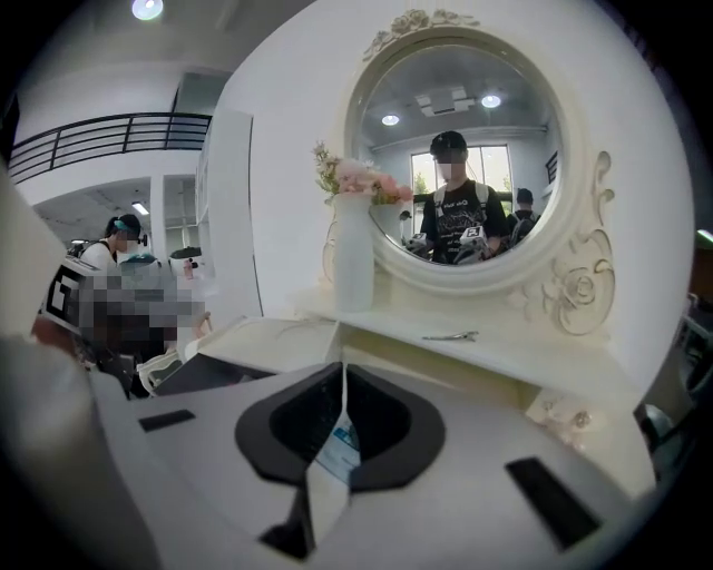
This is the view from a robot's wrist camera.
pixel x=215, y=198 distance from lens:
72 cm.
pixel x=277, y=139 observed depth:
55 cm.
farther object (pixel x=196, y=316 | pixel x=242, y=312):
Pixel x=242, y=312.
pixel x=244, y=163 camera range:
77 cm.
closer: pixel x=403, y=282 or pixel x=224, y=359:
Pixel x=224, y=359.
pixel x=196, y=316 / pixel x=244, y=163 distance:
94 cm.
